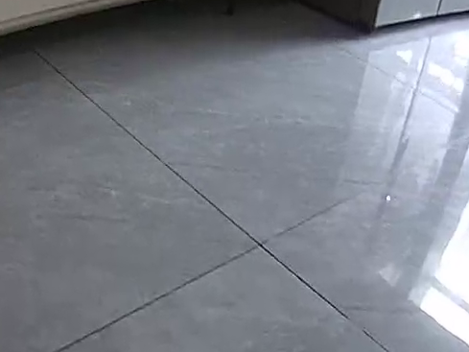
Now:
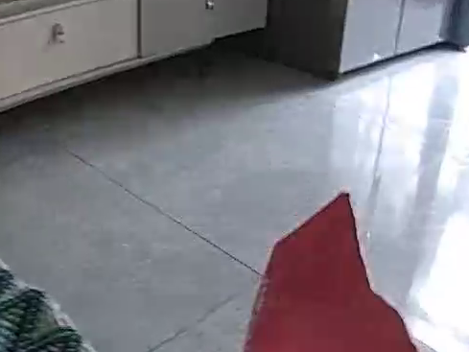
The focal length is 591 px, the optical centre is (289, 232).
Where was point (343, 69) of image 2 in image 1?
[380, 23]
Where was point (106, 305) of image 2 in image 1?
[78, 261]
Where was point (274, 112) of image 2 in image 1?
[299, 61]
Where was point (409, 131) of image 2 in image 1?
[442, 98]
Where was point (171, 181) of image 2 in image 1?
[174, 126]
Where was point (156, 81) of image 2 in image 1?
[177, 15]
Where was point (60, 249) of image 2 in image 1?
[41, 191]
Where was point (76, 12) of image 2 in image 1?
out of view
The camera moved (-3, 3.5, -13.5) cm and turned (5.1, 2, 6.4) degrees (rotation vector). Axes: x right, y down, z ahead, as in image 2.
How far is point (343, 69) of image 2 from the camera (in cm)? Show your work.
In image 1: (380, 23)
Lens distortion: too large to triangulate
Estimated depth ~ 208.5 cm
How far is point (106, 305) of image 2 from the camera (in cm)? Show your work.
In image 1: (78, 261)
Lens distortion: too large to triangulate
Estimated depth ~ 105.7 cm
